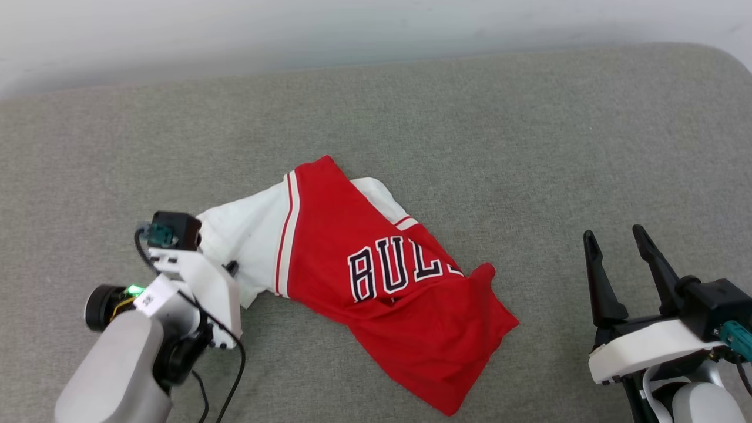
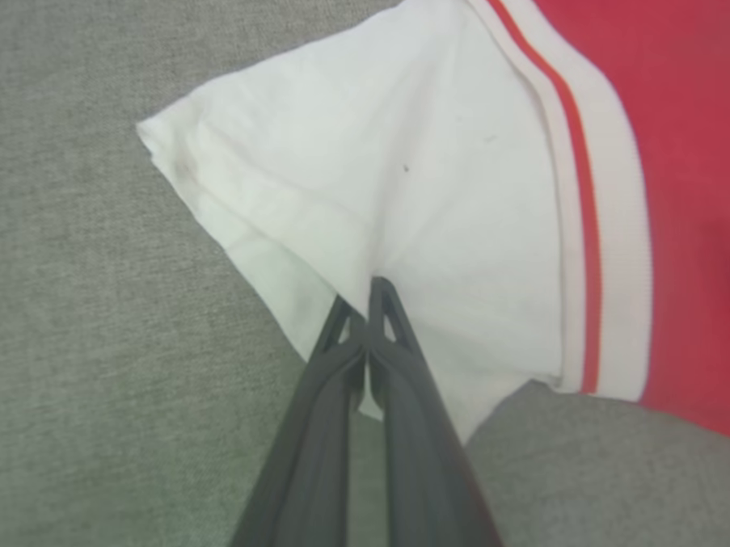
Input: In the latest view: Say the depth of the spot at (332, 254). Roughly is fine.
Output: 11cm.
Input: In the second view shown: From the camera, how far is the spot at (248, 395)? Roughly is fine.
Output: Somewhere near 11cm.
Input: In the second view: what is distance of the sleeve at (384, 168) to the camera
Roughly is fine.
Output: 12cm.
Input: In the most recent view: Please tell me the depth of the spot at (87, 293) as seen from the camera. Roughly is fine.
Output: Looks like 11cm.
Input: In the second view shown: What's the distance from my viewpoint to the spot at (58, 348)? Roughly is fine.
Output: I'd say 11cm.
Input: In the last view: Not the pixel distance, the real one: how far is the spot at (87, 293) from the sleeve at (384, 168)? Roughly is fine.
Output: Estimated: 9cm.
